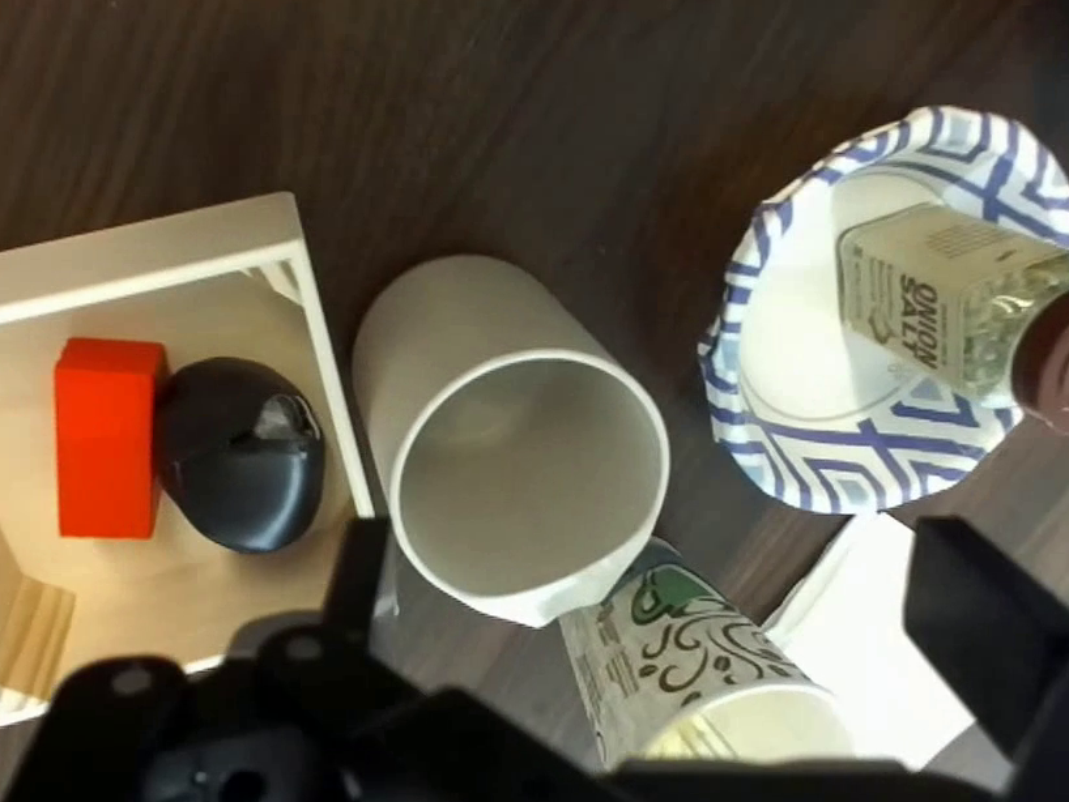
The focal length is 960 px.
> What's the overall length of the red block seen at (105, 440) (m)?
Approximately 0.063 metres.
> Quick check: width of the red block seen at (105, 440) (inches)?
Best guess: 1.1 inches.
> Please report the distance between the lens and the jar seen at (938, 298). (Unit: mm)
About 307 millimetres from the camera.
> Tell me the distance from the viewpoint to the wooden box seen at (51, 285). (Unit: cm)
25.4 centimetres or so.
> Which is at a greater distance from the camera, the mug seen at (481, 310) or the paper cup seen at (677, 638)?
That's the paper cup.
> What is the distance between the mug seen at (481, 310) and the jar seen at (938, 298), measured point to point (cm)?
Roughly 15.0 centimetres.
